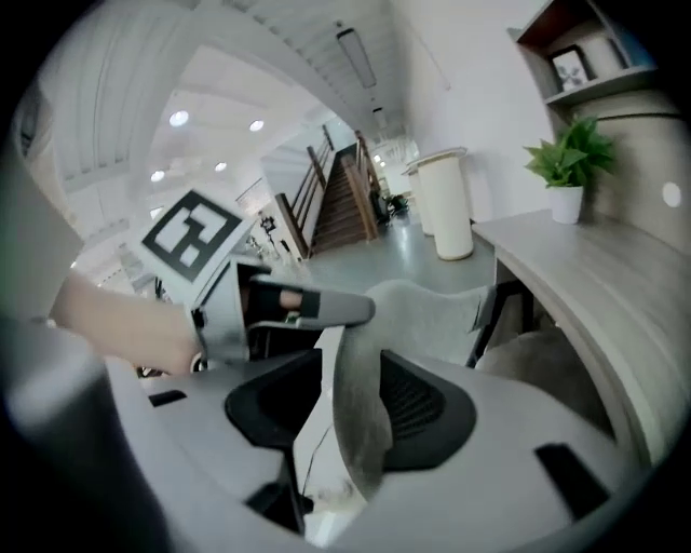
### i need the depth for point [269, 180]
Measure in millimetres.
2495 millimetres

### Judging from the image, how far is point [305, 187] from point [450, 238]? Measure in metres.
3.413 metres

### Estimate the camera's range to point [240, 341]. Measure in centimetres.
8.1 centimetres

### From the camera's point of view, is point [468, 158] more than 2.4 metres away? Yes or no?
no

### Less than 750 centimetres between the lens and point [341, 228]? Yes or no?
yes

